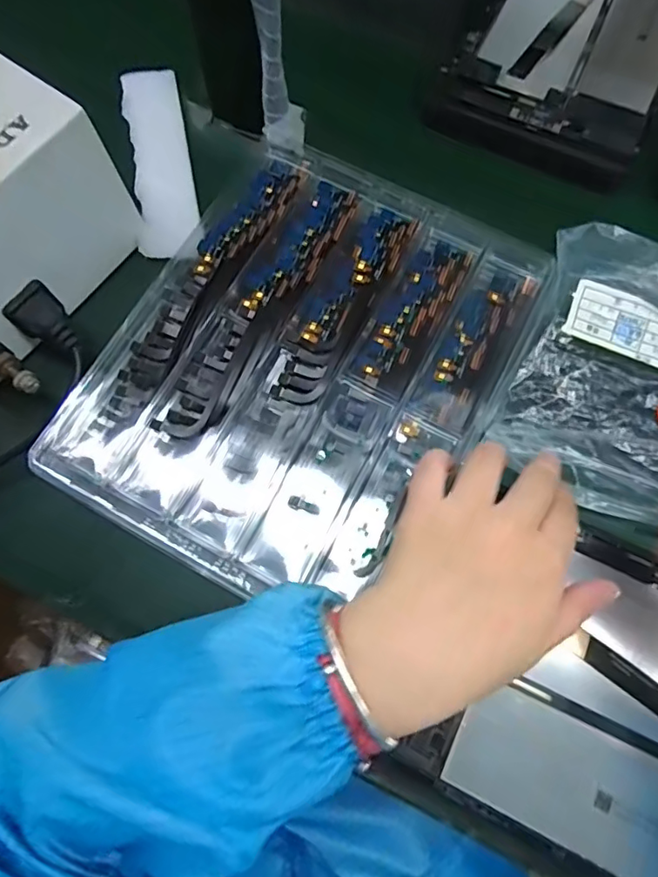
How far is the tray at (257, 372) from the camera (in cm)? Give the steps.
Opposite edges: (425, 197), (177, 554)
Real span: about 26.6 cm
Span in the image = sqrt((425 - 177)^2 + (554 - 197)^2) = 435 px
Focal length: about 530 px
Distance = focal length * real span / span in the image = 530 * 26.6 / 435 = 32.4 cm
